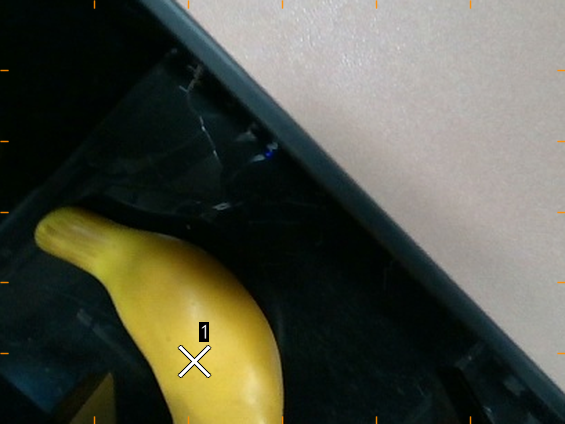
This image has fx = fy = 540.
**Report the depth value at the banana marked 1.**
16.5 cm

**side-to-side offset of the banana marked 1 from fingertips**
left by 2.5 cm

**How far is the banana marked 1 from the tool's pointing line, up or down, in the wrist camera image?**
up by 0.6 cm

